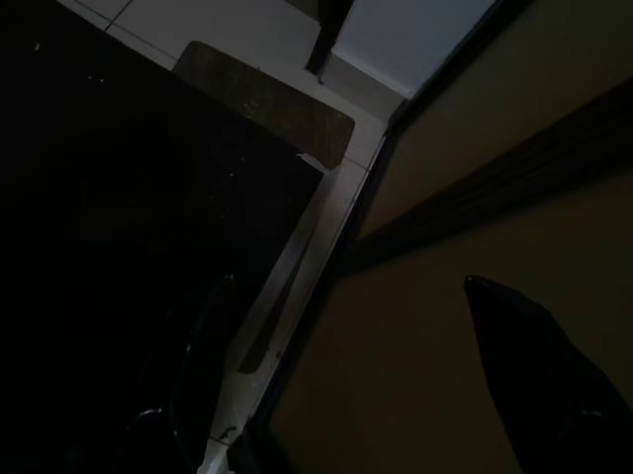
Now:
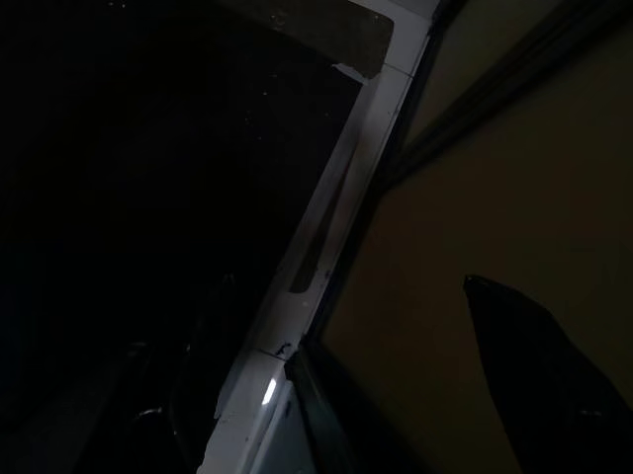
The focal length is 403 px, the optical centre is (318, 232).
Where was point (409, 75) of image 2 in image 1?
[366, 169]
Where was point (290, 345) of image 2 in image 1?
[235, 428]
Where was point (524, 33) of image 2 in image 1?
[464, 168]
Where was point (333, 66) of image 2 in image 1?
[298, 155]
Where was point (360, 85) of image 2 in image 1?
[321, 174]
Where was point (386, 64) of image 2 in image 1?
[346, 158]
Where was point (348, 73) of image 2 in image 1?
[311, 163]
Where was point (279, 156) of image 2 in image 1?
[240, 235]
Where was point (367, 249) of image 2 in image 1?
[319, 335]
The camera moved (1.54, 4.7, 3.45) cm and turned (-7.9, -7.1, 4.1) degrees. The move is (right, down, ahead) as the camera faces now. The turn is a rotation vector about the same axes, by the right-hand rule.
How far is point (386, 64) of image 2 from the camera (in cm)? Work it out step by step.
Match in image 1: (346, 158)
Lens distortion: small
Corrected for the turn = (346, 158) rotated by (7.9, 7.1, -4.1) degrees = (391, 93)
Shift in y = 93 - 64 = 29 px
Pixels from centre = 93 - 232 = -139 px
Depth = (focal length · move down - pixels from centre · move ahead) / shift = (403 · 4.7 - (-139) · 3.45) / 29 = (1894.1 - (-479.55)) / 29 = 2373.65 / 29 = 81.9 cm
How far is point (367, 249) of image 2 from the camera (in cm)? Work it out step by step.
Match in image 1: (319, 335)
Lens distortion: small
Corrected for the turn = (319, 335) rotated by (7.9, 7.1, -4.1) degrees = (374, 276)
Shift in y = 276 - 249 = 27 px
Pixels from centre = 276 - 232 = 44 px
Depth = (focal length · move down - pixels from centre · move ahead) / shift = (403 · 4.7 - 44 · 3.45) / 27 = (1894.1 - 151.8) / 27 = 1742.3 / 27 = 64.5 cm
